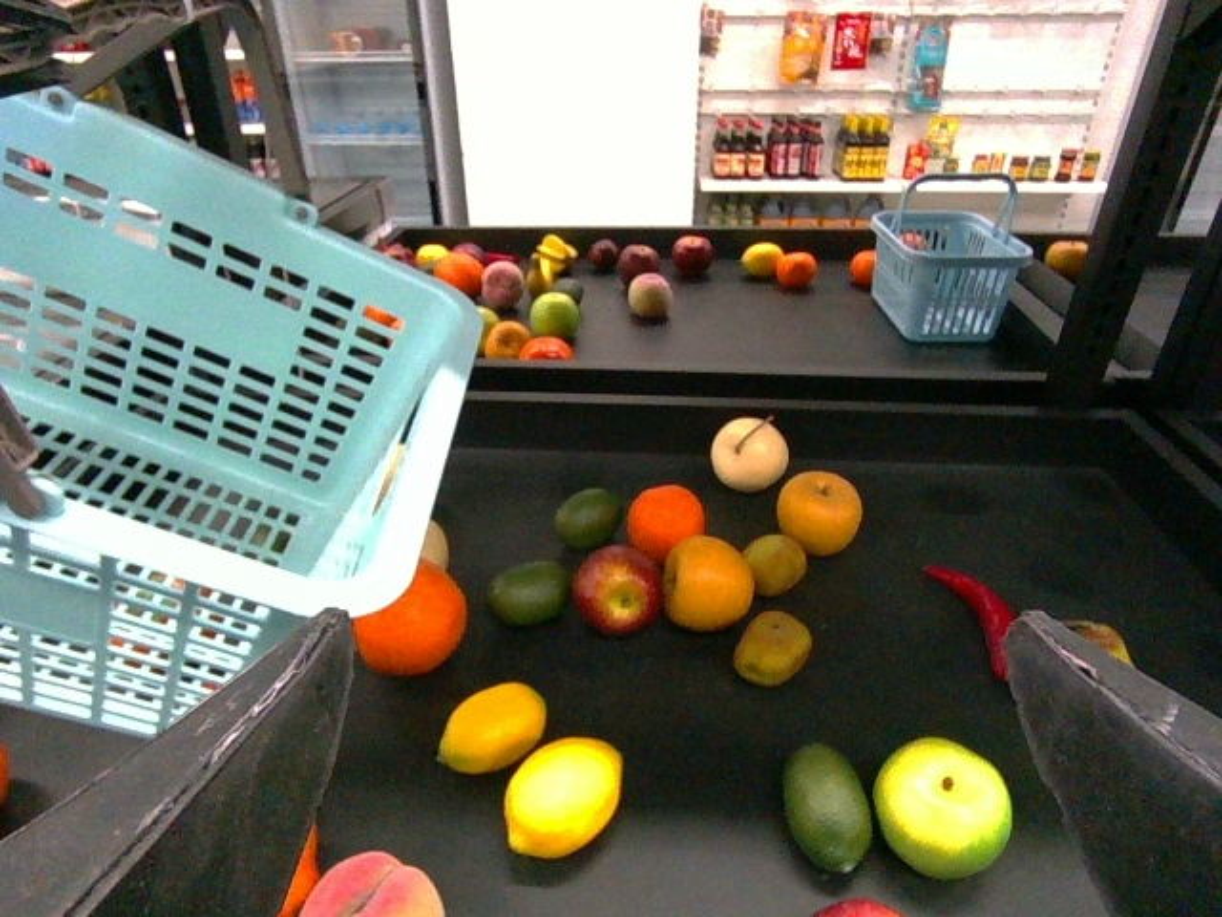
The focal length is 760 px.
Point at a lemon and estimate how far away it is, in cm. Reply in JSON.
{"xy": [564, 795], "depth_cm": 51.1}
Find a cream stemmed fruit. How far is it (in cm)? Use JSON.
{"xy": [749, 453], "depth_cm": 88.2}
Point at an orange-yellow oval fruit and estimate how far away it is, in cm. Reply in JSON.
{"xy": [493, 726], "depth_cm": 56.5}
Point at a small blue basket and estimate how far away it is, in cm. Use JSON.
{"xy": [949, 274], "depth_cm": 127.2}
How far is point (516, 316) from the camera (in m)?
1.446
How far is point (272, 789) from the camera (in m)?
0.080
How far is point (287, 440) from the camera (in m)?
0.558
